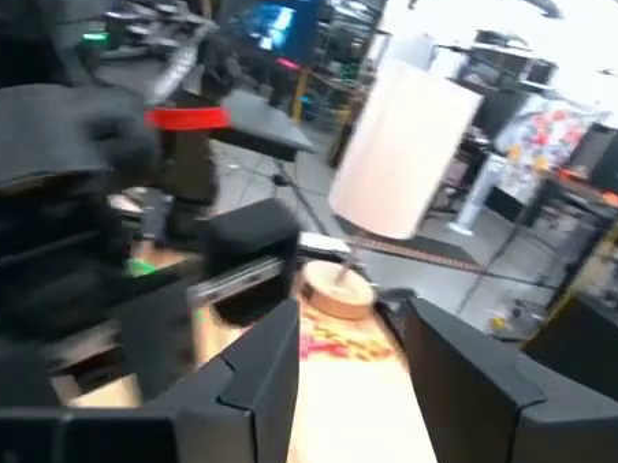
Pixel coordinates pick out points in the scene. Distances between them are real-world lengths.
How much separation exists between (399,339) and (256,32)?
91.3cm

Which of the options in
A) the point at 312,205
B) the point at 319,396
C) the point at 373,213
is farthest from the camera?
the point at 312,205

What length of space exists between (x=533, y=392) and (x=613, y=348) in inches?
96.56

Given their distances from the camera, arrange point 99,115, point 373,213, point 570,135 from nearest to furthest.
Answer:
point 99,115, point 373,213, point 570,135

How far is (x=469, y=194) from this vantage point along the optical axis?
453.7cm

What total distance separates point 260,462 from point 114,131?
116mm

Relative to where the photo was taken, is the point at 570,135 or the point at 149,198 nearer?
the point at 149,198

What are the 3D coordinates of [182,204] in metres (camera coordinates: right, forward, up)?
(-0.210, 0.743, 0.045)

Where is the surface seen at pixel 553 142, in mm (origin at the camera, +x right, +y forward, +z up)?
(2457, 4416, 894)

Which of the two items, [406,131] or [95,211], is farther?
[406,131]

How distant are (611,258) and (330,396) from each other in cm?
291.4

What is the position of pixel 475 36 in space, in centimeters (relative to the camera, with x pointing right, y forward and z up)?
(180.4, 479.0, 211.9)

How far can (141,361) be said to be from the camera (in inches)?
5.78

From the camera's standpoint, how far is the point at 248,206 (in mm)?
188

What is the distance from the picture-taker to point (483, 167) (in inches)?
173.81

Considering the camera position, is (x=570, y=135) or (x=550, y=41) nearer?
(x=570, y=135)

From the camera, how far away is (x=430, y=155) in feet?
2.15

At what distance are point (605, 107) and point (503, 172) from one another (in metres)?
1.19

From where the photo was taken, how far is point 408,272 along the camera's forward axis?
123.45 inches

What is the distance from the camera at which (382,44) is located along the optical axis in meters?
4.64

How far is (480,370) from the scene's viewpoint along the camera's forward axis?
67 millimetres

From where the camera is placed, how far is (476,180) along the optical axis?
4467mm

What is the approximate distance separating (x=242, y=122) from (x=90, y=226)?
1055 mm
